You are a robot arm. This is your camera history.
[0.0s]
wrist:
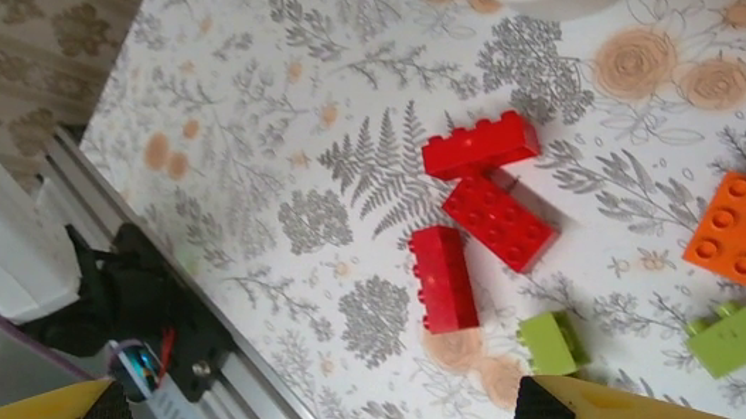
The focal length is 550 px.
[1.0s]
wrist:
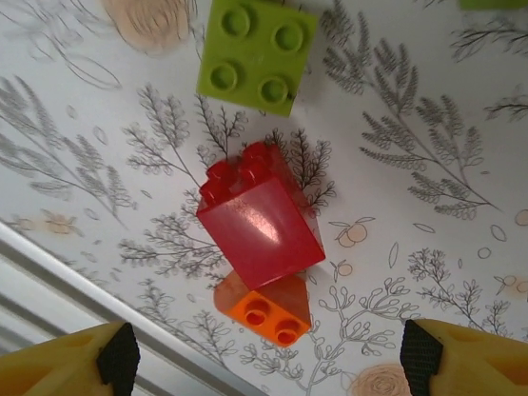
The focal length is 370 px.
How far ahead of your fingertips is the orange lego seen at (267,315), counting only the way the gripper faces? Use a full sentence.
In the gripper's forward direction, the gap from the tips to the orange lego seen at (267,315) measures 0.045 meters.
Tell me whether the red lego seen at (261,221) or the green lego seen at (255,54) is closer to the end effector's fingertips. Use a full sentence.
Of the red lego seen at (261,221) and the green lego seen at (255,54), the one closer to the gripper's fingertips is the red lego.
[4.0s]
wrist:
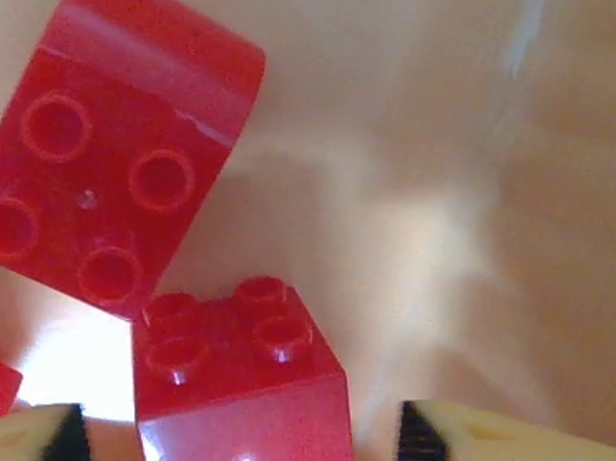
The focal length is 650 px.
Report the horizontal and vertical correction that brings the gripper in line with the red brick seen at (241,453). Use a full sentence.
To face the red brick seen at (241,453) head-on, the hand should translate 0.001 meters left and 0.006 meters down.
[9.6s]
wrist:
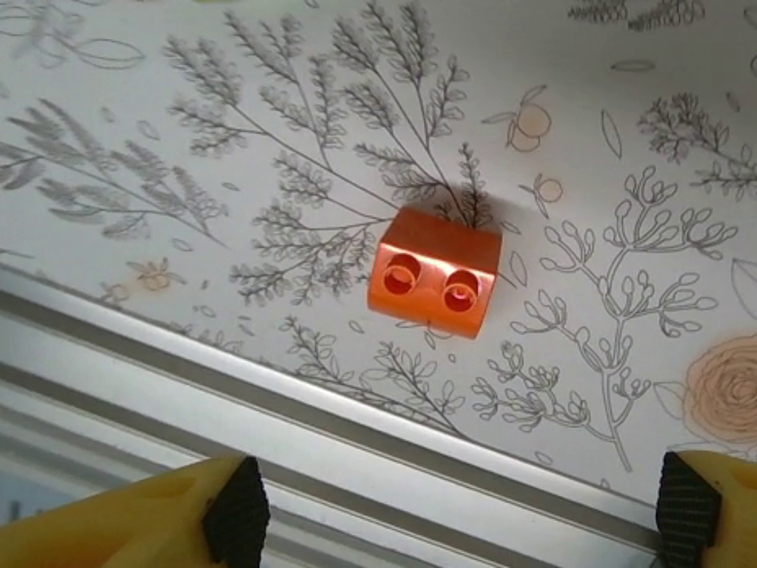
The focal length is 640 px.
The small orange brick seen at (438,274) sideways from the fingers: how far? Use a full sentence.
To be in line with the small orange brick seen at (438,274), the fingertips should slide 0.005 meters left.
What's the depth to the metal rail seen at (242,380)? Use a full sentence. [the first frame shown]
Measured from the camera, the metal rail seen at (242,380) is 0.455 meters away.
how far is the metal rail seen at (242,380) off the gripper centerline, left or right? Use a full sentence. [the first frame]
Centering the tool tip on the metal rail seen at (242,380) calls for a sideways translation of 0.060 meters left.
